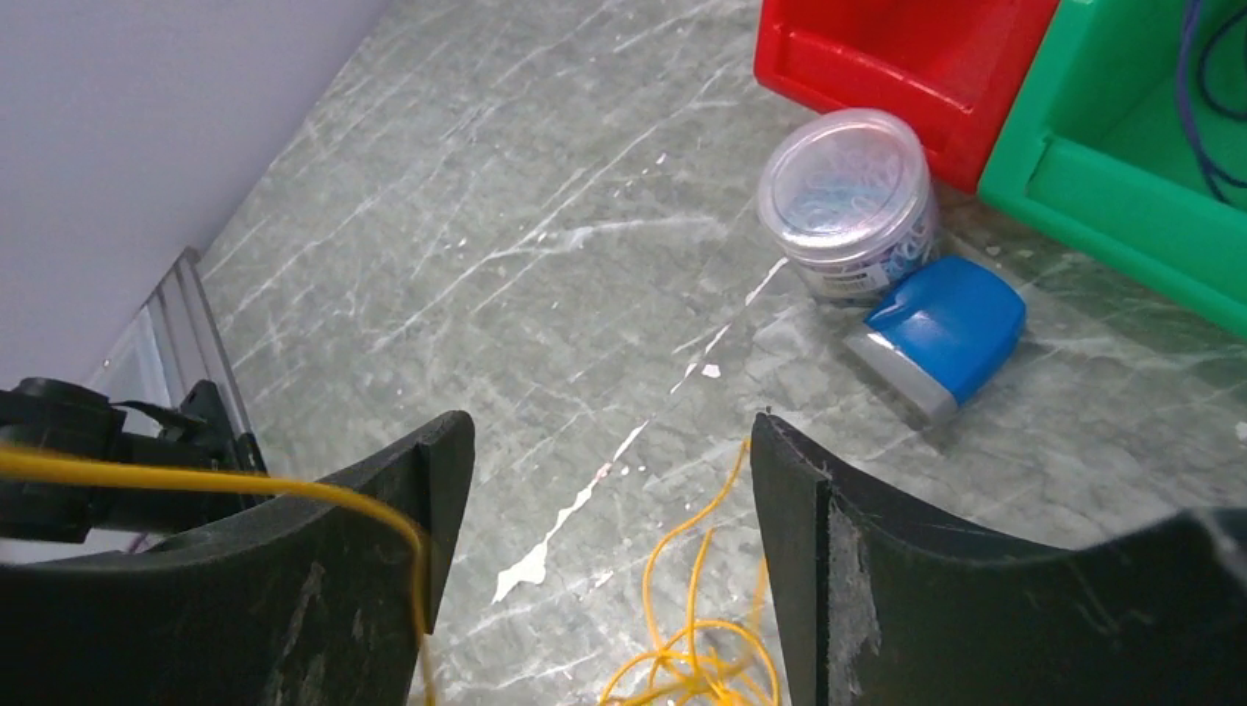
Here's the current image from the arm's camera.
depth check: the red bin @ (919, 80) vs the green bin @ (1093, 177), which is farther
The red bin
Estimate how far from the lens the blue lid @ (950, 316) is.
About 22.1 centimetres
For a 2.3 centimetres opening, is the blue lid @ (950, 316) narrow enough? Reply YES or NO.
NO
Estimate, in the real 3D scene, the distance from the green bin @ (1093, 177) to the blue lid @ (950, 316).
About 5.8 centimetres
